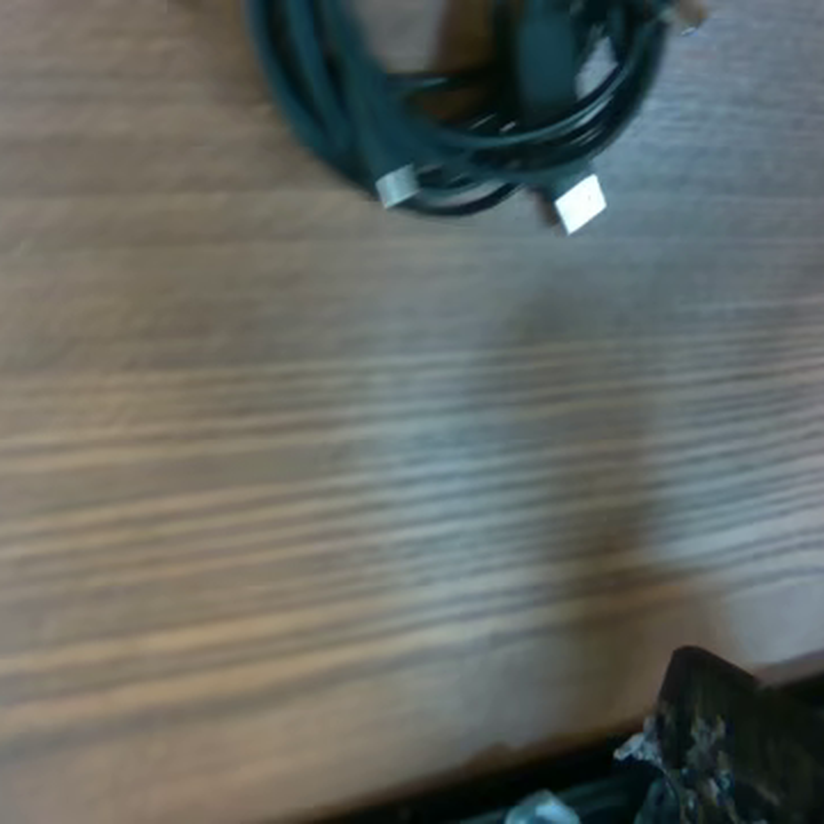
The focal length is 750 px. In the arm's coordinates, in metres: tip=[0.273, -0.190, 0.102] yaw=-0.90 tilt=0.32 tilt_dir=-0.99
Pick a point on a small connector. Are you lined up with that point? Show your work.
Small connector: pixel (580, 204)
Where the gripper would land: (173, 342)
Gap right in the image ≈ 0.115 m
Gap up in the image ≈ 0.030 m
Image right, in the arm's axes = (cos(yaw), sin(yaw)) = (cos(-0.90), sin(-0.90)) = (0.622, -0.783)
Image up, in the arm's axes = (-sin(yaw), cos(yaw)) = (0.783, 0.622)
Move = gap right × image right + gap up × image up = 0.115 × (0.622, -0.783) + 0.030 × (0.783, 0.622) = (0.095, -0.071) m
Target = tip + move = (0.273, -0.190) + (0.095, -0.071) = (0.368, -0.261) m
Length of the move = √(0.095² + (-0.071)²) = 0.119 m
Lined up (within 0.02 m)? 0.119 ≥ 0.02, so no
